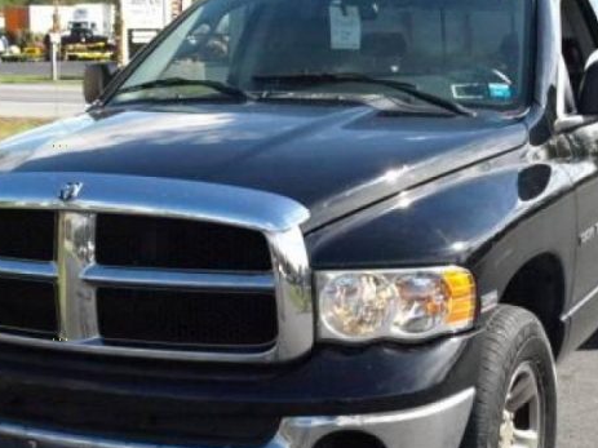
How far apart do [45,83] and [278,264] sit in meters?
38.5

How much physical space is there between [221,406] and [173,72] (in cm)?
213

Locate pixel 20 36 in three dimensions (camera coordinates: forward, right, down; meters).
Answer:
(80.35, -18.63, -12.49)

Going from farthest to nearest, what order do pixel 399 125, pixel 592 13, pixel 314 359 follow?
pixel 592 13, pixel 399 125, pixel 314 359

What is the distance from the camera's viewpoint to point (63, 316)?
11.3 feet

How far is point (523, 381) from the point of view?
3.87 m

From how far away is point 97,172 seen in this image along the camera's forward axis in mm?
3484

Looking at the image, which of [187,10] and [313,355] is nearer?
[313,355]

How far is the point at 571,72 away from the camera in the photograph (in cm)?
504

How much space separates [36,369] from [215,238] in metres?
0.66

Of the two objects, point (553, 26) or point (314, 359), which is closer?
point (314, 359)

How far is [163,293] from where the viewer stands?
333 cm

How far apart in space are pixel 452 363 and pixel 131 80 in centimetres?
237

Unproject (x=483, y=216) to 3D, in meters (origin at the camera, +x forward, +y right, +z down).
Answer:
(3.59, 0.56, -0.02)

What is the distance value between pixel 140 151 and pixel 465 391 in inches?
47.9

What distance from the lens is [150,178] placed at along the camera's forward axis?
3396 millimetres

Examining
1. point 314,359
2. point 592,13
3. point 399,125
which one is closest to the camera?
point 314,359

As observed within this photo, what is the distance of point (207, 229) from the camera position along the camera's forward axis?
3.29m

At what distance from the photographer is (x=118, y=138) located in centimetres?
388

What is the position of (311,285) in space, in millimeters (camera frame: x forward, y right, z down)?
(3222, 35, 168)

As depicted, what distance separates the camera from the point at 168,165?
349 cm

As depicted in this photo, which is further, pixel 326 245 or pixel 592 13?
pixel 592 13

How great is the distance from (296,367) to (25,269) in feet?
2.87
